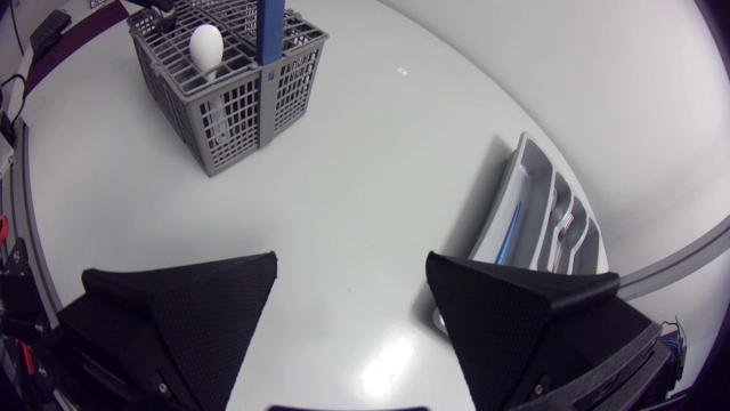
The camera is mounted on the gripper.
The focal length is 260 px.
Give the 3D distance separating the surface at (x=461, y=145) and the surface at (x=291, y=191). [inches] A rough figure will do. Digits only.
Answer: 11
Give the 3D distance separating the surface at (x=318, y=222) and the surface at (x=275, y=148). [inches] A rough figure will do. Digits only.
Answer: 4
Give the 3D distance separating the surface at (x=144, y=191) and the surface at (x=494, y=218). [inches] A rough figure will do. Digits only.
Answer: 15
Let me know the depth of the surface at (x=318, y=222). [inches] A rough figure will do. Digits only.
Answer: 10
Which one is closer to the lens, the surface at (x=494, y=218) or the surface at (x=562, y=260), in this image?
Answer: surface at (x=494, y=218)
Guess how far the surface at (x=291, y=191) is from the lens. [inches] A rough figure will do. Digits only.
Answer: 10
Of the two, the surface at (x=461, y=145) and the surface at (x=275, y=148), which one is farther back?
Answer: surface at (x=461, y=145)
